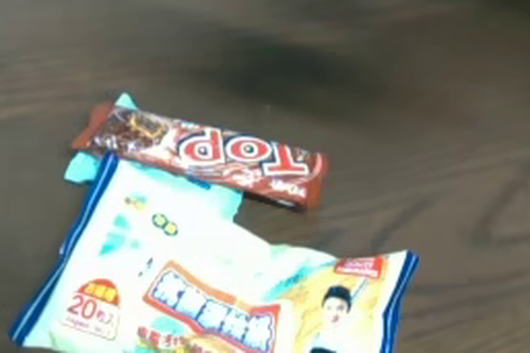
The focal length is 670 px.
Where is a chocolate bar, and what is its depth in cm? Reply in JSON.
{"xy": [229, 159], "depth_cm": 47.7}
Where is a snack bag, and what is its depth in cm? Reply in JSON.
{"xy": [242, 318], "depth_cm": 40.0}
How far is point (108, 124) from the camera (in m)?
0.51
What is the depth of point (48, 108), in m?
0.54
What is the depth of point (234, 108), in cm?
55.4
